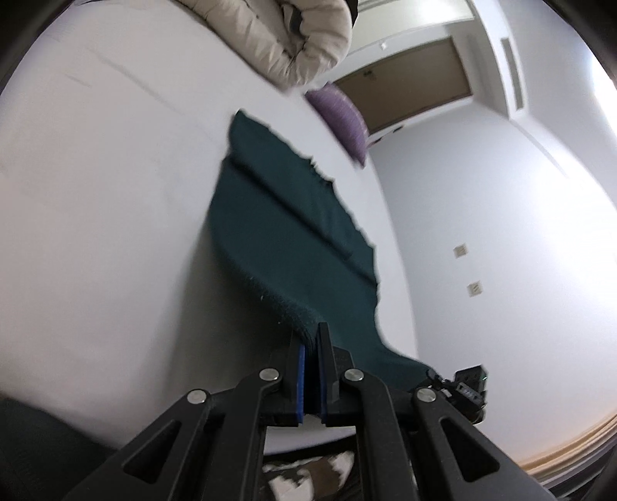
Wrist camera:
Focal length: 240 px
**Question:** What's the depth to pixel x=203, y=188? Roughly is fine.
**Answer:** ~24 cm.

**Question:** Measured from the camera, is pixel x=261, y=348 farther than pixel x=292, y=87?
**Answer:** No.

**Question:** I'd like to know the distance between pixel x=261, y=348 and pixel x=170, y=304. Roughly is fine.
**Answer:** ~11 cm.

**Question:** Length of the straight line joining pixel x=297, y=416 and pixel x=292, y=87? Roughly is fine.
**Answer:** ~93 cm.

